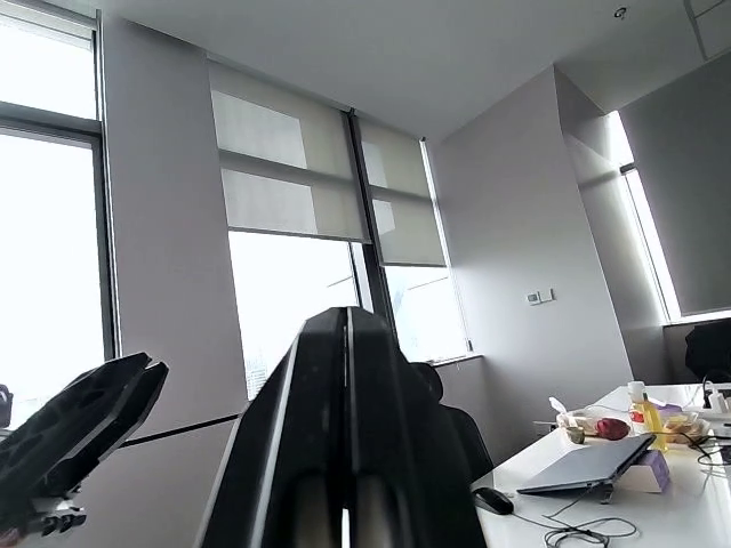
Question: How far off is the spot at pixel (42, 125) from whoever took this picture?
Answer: Around 1319 mm

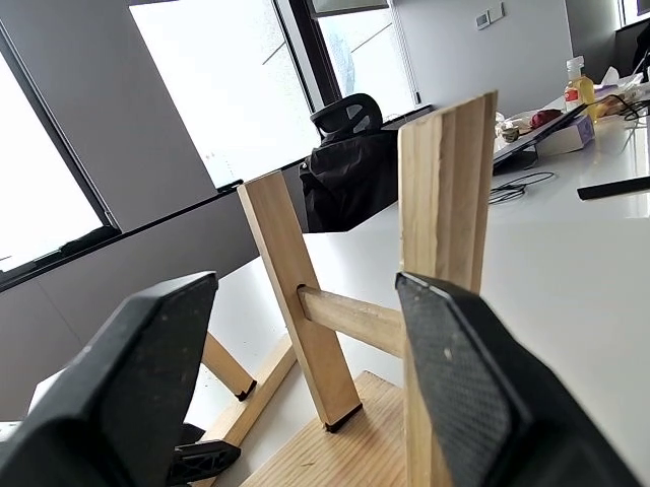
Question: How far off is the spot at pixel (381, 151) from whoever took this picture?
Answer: Around 937 mm

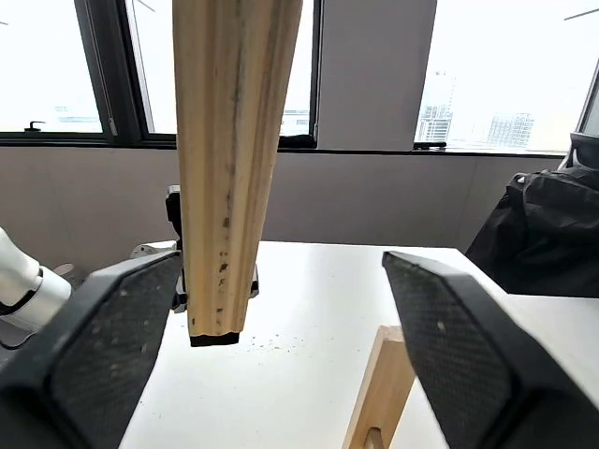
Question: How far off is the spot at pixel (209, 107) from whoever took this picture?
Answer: Around 118 mm

